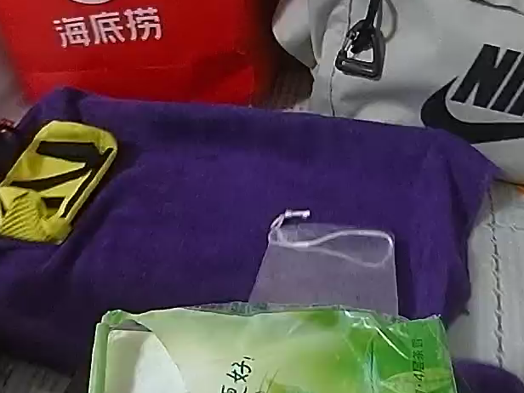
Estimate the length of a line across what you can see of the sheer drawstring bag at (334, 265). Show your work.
Real span ≈ 7.8 cm
Endpoints: (262, 260), (395, 270)
Apparent span = sqrt((395 - 262)^2 + (270 - 260)^2) = 133 px
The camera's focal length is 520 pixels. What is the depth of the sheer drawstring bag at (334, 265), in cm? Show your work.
Depth = focal length * real span / apparent span = 520 * 7.8 / 133 = 30.5 cm
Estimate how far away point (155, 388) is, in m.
0.096
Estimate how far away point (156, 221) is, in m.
0.346
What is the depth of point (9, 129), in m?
0.385
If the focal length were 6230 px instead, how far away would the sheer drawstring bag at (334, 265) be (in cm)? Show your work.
Depth = focal length * real span / apparent span = 6230 * 7.8 / 133 = 365.4 cm
